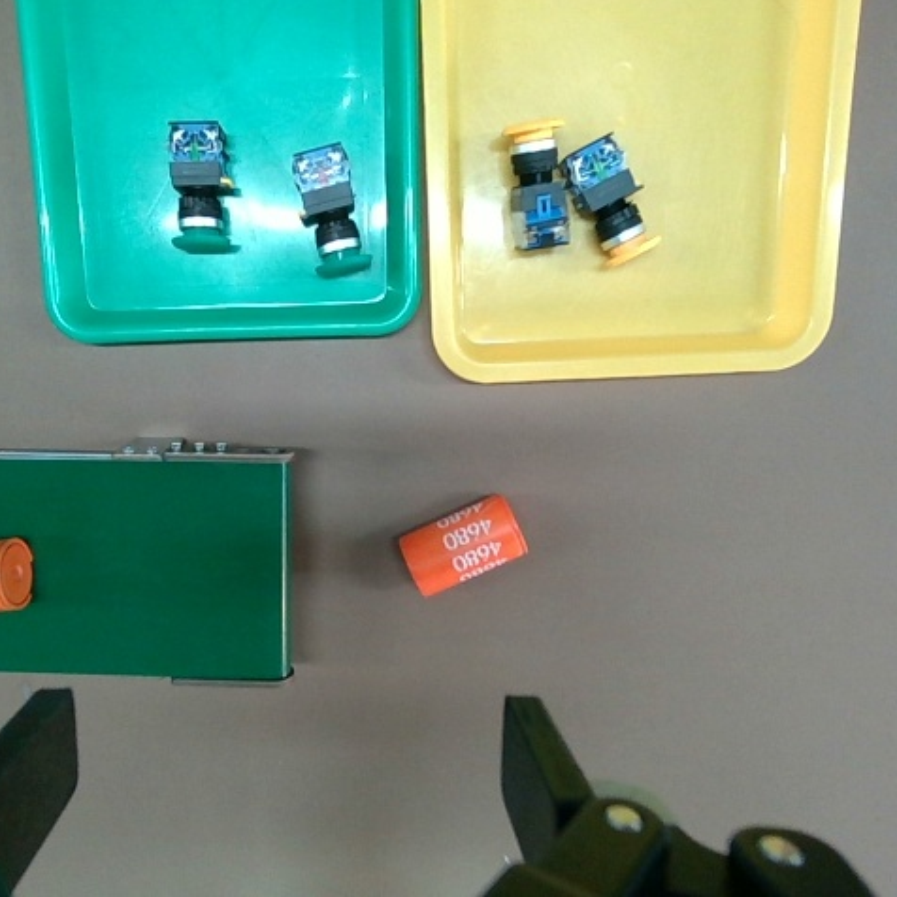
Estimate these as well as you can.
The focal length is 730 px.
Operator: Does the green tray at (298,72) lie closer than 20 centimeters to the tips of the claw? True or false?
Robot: False
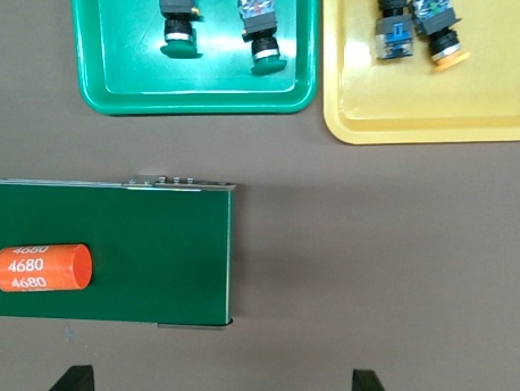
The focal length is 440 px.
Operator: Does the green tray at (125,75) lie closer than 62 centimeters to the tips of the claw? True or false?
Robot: True
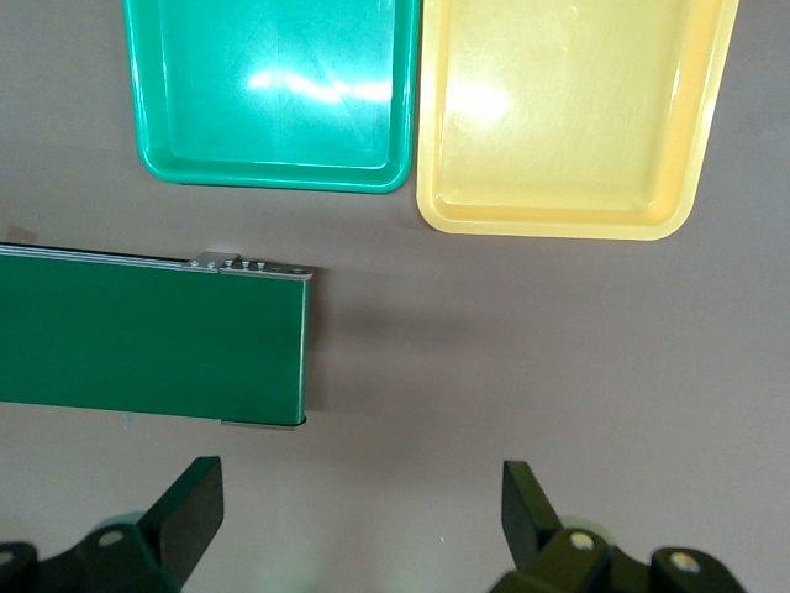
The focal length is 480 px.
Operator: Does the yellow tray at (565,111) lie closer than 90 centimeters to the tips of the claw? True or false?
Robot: True
